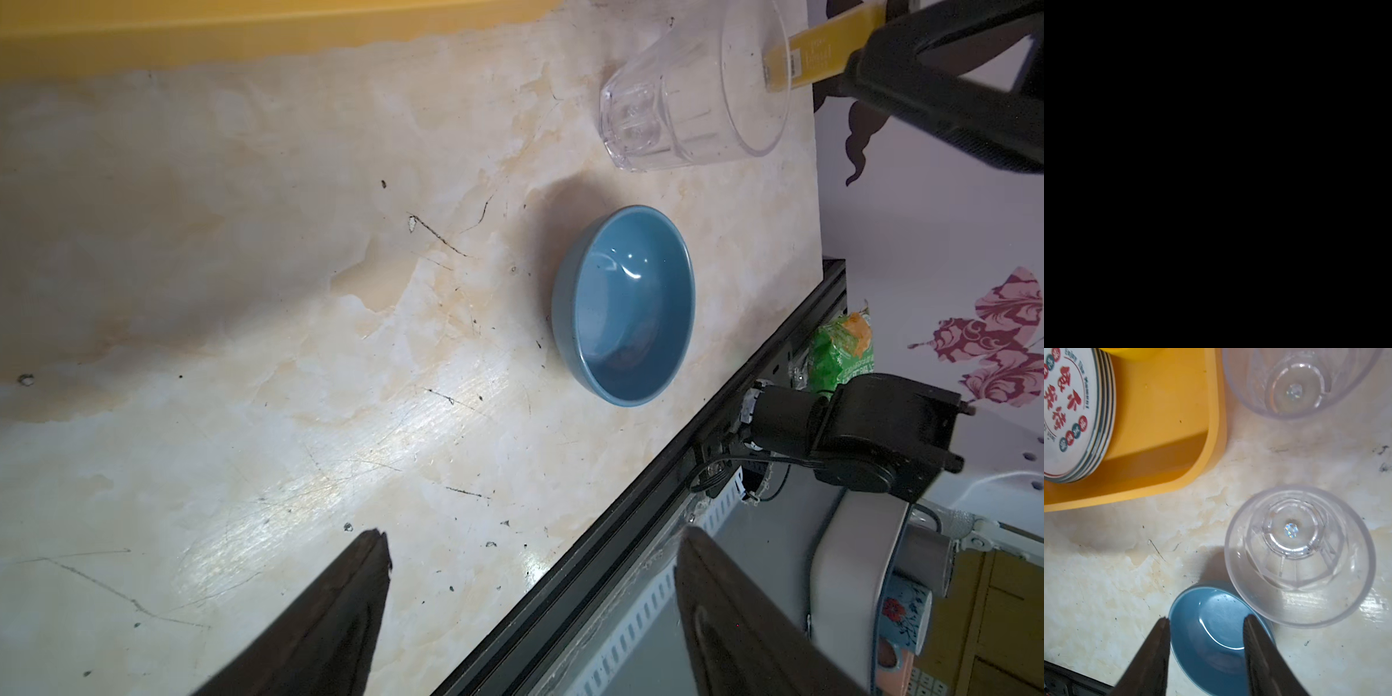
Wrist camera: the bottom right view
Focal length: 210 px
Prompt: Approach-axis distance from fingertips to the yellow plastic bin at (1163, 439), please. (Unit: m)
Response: 0.20

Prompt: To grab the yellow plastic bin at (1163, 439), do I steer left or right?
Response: left

